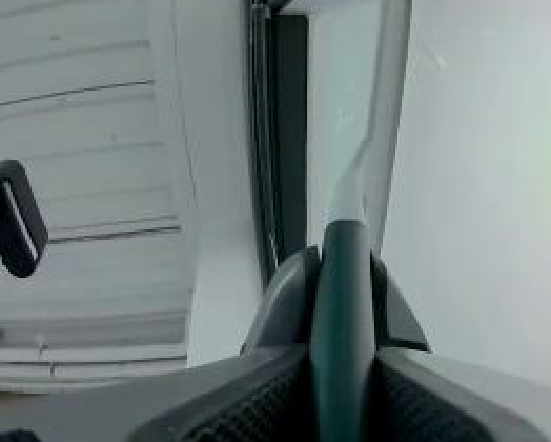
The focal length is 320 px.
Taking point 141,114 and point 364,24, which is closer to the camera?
point 364,24

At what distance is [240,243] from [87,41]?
1177mm

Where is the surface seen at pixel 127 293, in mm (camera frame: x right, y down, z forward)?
(-979, 473, 2063)

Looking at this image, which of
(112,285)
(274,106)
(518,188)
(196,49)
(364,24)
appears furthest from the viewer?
(112,285)

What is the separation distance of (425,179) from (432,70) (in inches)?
3.17

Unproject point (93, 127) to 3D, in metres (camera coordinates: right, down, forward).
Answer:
(-0.927, -0.450, 1.517)

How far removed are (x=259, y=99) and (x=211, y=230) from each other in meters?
1.040

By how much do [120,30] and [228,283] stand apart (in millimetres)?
1214

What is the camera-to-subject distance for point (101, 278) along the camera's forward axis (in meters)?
1.984

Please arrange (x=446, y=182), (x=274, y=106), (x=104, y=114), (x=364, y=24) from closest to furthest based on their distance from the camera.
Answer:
(x=446, y=182)
(x=364, y=24)
(x=274, y=106)
(x=104, y=114)

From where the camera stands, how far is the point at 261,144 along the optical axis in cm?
57.0

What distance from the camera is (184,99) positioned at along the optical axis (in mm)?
1281

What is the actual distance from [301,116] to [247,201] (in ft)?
3.157

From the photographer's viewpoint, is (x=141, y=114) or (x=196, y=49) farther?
(x=141, y=114)

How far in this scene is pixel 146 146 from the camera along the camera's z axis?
62.95 inches

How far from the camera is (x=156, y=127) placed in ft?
5.092

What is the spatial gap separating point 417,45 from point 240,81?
1.152 meters

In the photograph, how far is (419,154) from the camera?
0.218 meters

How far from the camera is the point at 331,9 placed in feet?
1.213

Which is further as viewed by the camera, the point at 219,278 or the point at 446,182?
the point at 219,278

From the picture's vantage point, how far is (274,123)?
1.828 feet

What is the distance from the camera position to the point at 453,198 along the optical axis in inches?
7.46

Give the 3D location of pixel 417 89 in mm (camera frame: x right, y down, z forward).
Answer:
(100, -96, 202)
